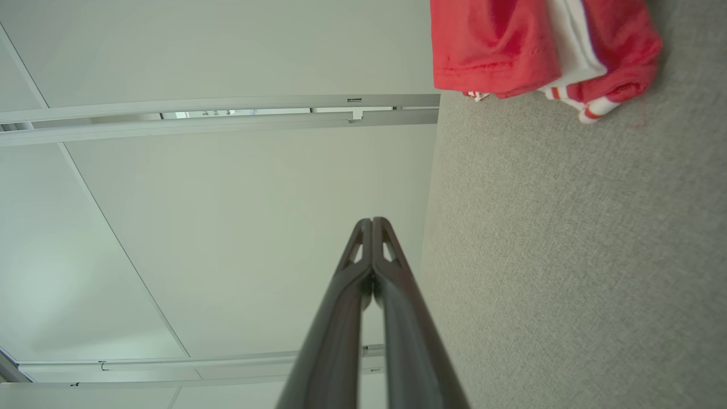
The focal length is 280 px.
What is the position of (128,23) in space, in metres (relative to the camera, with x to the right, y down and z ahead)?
(-0.523, -0.401, 0.602)

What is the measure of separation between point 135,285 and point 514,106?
1325mm

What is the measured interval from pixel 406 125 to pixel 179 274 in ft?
3.10

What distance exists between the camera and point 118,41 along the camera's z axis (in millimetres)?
619

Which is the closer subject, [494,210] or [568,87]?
[568,87]

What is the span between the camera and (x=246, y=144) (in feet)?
2.50

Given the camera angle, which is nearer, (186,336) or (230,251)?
(230,251)

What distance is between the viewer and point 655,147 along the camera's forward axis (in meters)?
0.12

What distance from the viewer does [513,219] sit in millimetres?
227

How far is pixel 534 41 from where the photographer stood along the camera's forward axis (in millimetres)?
131

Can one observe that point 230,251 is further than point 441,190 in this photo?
Yes

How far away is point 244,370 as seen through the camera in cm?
135.9

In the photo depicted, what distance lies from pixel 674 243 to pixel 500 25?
132 millimetres

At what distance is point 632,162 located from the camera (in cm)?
13.3

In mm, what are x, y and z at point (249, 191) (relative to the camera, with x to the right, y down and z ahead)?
(-337, -34, 837)

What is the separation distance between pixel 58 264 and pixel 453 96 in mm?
1389

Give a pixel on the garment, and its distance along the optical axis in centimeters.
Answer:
(528,51), 13.4 centimeters

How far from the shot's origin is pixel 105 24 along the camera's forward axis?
600 mm
